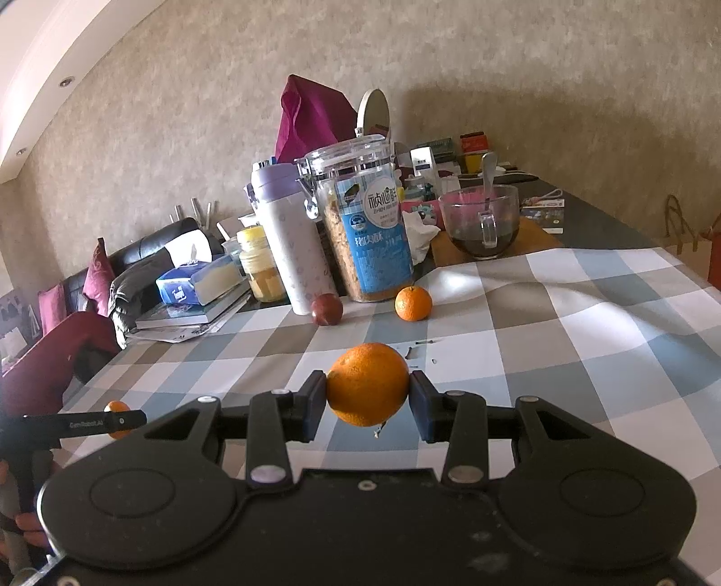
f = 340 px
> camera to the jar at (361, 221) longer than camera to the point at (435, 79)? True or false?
False
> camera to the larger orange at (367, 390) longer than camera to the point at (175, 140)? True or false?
False
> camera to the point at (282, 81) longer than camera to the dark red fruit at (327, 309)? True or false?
True
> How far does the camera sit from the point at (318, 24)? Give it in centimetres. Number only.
114.1
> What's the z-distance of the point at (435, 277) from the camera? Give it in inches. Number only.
15.6
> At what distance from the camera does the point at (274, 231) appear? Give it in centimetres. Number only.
38.5
